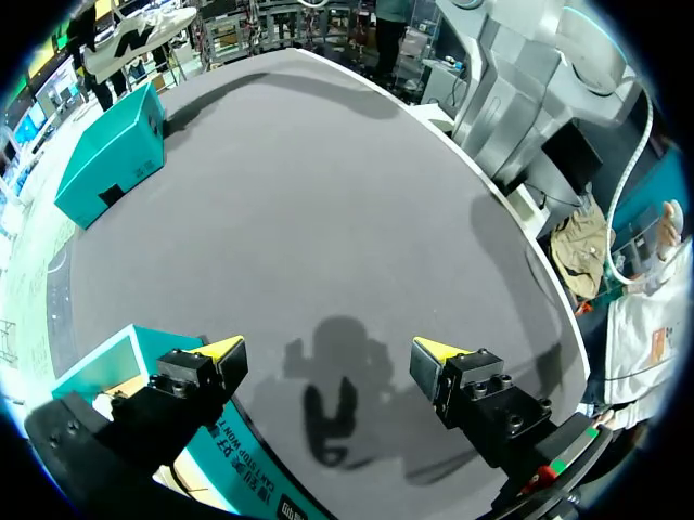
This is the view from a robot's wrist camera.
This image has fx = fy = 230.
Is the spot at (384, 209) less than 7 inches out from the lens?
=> No.
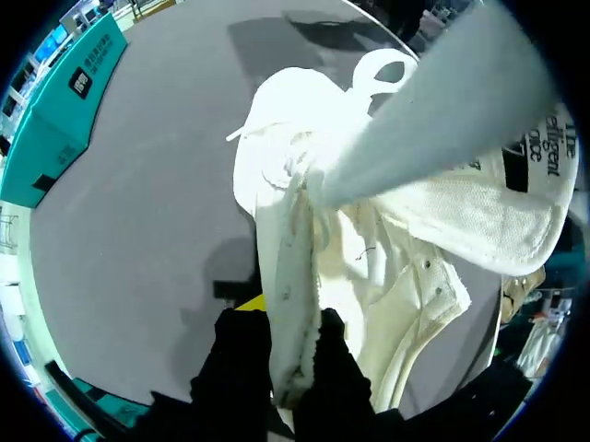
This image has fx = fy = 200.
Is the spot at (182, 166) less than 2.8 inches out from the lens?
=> No.
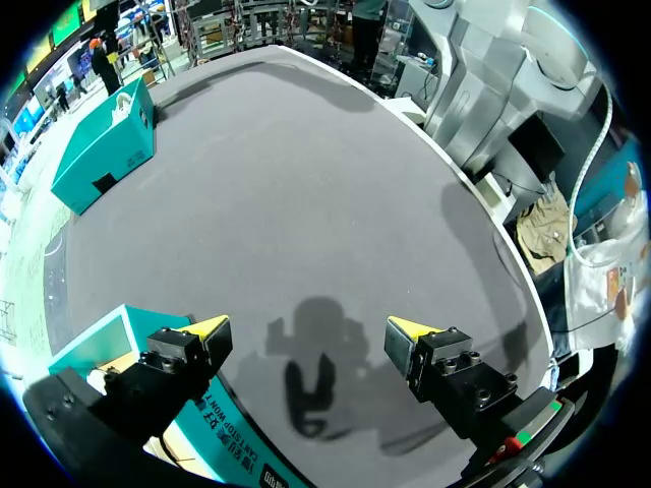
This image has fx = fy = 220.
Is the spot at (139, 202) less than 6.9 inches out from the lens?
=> No.
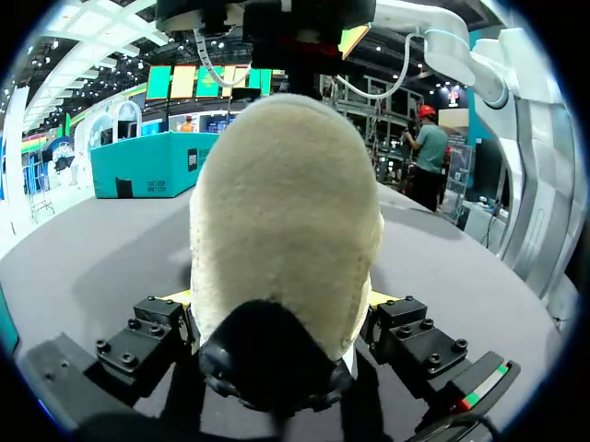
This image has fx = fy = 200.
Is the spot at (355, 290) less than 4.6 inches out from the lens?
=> Yes.
